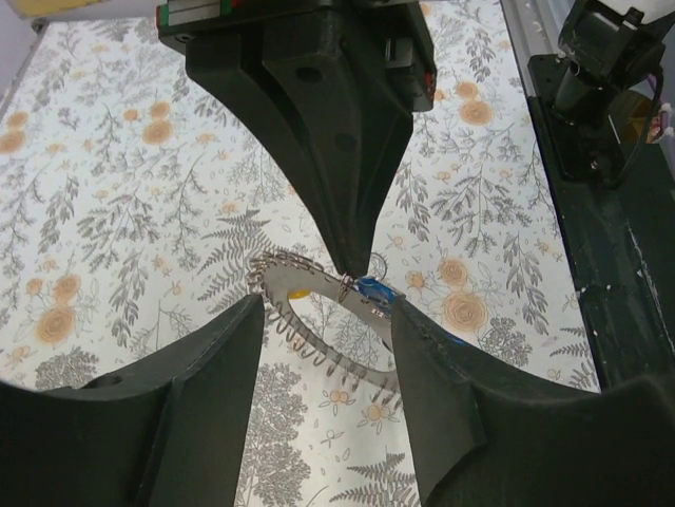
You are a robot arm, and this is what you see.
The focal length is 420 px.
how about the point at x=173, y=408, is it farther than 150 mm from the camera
No
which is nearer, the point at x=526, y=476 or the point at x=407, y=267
point at x=526, y=476
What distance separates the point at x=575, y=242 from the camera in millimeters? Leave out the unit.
421
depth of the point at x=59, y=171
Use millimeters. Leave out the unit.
516
